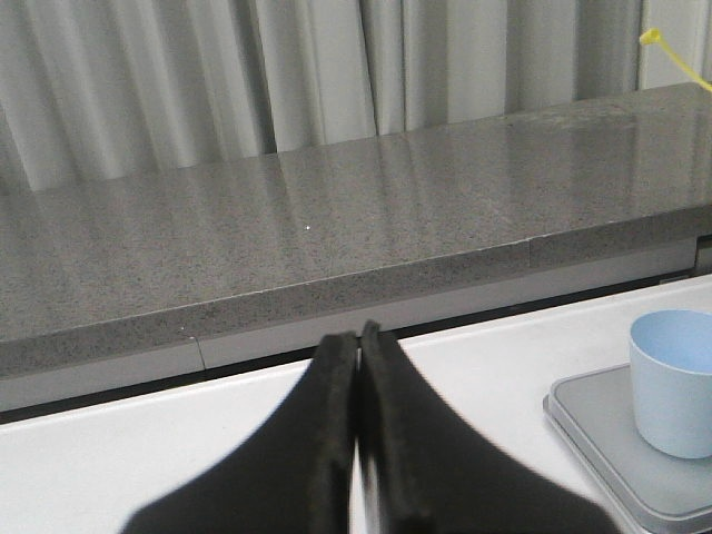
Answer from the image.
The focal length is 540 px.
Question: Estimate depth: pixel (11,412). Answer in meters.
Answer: 0.579 metres

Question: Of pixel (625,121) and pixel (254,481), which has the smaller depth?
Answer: pixel (254,481)

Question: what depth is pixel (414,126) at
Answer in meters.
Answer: 1.191 metres

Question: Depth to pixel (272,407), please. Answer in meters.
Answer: 0.541 metres

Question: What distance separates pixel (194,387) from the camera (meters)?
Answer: 0.589 metres

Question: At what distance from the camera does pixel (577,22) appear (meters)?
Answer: 1.158 metres

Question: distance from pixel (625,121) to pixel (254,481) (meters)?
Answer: 1.093 metres

